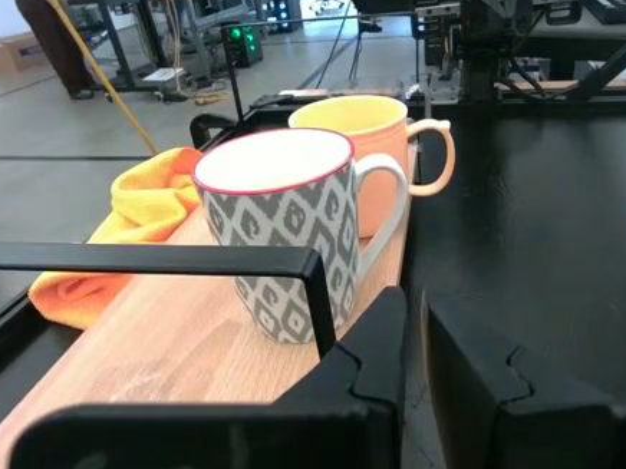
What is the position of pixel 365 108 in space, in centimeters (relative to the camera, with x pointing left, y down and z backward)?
(-3.8, -9.1, -33.1)

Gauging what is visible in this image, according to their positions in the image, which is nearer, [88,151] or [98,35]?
[88,151]

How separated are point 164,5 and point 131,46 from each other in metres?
0.59

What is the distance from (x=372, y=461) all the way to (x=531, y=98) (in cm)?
65.6

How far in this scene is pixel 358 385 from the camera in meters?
0.06

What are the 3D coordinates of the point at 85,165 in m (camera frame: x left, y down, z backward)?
(1.263, -0.388, -2.771)

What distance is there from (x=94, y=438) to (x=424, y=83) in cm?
71.5

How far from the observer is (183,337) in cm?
28.5

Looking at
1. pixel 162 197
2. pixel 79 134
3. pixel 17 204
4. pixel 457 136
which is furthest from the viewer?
pixel 79 134

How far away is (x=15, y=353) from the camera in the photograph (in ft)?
1.20

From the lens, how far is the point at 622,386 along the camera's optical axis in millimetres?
240

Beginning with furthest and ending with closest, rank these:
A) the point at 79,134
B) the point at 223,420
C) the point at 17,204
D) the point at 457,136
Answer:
1. the point at 79,134
2. the point at 17,204
3. the point at 457,136
4. the point at 223,420

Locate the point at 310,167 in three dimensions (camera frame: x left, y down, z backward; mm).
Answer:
(0, -31, -219)

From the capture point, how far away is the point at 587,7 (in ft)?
2.71

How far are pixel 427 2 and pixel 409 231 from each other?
281 millimetres

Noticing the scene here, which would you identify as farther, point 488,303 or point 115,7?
point 115,7

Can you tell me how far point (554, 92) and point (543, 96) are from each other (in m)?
0.02

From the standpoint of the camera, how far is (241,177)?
0.22 metres

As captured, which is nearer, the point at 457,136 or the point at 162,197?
the point at 162,197

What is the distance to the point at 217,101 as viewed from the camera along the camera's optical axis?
3.32m

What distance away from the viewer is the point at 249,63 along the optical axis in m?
3.95

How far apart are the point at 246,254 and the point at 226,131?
57.4cm

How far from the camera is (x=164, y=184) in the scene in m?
0.43
